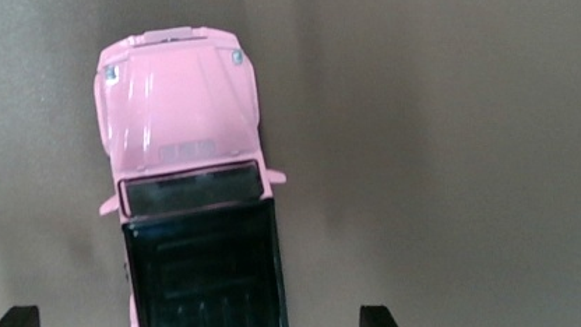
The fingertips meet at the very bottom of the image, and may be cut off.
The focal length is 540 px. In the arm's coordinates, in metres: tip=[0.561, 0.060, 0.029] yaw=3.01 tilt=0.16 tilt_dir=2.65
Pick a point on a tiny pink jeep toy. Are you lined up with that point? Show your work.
Tiny pink jeep toy: pixel (194, 232)
Where the gripper would land: (200, 317)
Gap right in the picture ≈ -0.002 m
Gap up in the picture ≈ 0.031 m
Picture right, in the arm's axes = (cos(yaw), sin(yaw)) = (cos(3.01), sin(3.01)) = (-0.991, 0.131)
Picture up, in the arm's axes = (-sin(yaw), cos(yaw)) = (-0.131, -0.991)
Move = gap right · picture right + gap up · picture up = -0.002 · (-0.991, 0.131) + 0.031 · (-0.131, -0.991) = (-0.002, -0.031) m
Goal = tip + move = (0.561, 0.060) + (-0.002, -0.031) = (0.559, 0.029) m
Distance to move = √((-0.002)² + (-0.031)²) = 0.031 m
Lined up (within 0.02 m)? 0.031 ≥ 0.02, so no
